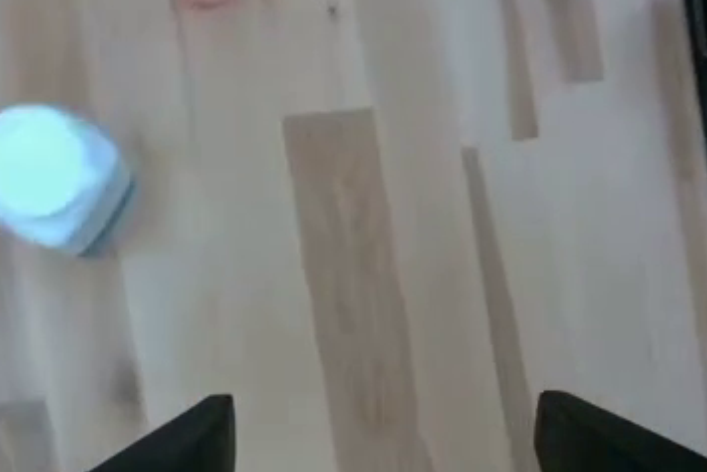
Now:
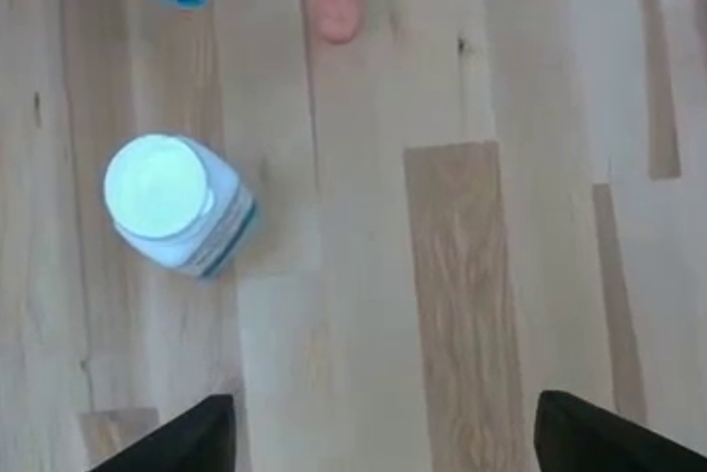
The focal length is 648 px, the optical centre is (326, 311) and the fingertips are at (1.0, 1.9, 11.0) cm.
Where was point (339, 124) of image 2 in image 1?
[215, 92]
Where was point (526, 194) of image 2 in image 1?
[403, 159]
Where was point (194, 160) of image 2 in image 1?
[70, 134]
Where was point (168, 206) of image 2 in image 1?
[46, 183]
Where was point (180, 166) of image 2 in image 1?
[56, 141]
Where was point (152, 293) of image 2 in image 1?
[27, 276]
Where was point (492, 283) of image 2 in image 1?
[376, 249]
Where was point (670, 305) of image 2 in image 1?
[536, 260]
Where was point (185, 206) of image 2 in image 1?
[64, 183]
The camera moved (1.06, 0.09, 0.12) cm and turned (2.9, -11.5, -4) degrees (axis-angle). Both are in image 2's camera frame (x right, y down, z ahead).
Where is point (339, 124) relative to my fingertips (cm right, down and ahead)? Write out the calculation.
Match in image 1: (215, 92)
Lens distortion: small
Without the rotation = (215, 92) rotated by (-2.9, 11.5, 4) degrees = (361, 128)
Disparity in x = 361 − 339 = 22 px
Pixels from centre = 361 − 326 = 35 px
Depth = (focal length × move right − pixels from centre × move ahead) / disparity = (648 × 1.06 − 35 × 0.12) / 22 = (686.88 − 4.2) / 22 = 682.68 / 22 = 31.0 cm
Right of the camera = (x − centre x) × depth / focal length = (339 − 326) × 31.0 / 648 = 0.6 cm
Down from the camera = (y − centre y) × depth / focal length = (124 − 311) × 31.0 / 648 = -8.9 cm
Offset = (right, down, depth) − fingertips = (0.6, -8.9, 31.0) − (1.0, 1.9, 11.0) = (-0.4, -10.8, 20.0) cm
Between the fingers? no
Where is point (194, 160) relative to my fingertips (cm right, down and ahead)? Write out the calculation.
Match in image 1: (70, 134)
Lens distortion: small
Without the rotation = (70, 134) rotated by (-2.9, 11.5, 4) degrees = (224, 165)
Disparity in x = 224 − 194 = 30 px
Pixels from centre = 224 − 326 = -102 px
Depth = (focal length × move right − pixels from centre × move ahead) / disparity = (648 × 1.06 − (-102) × 0.12) / 30 = (686.88 − (-12.24)) / 30 = 699.12 / 30 = 23.3 cm
Right of the camera = (x − centre x) × depth / focal length = (194 − 326) × 23.3 / 648 = -4.7 cm
Down from the camera = (y − centre y) × depth / focal length = (160 − 311) × 23.3 / 648 = -5.4 cm
Offset = (right, down, depth) − fingertips = (-4.7, -5.4, 23.3) − (1.0, 1.9, 11.0) = (-5.7, -7.3, 12.3) cm
Between the fingers? no
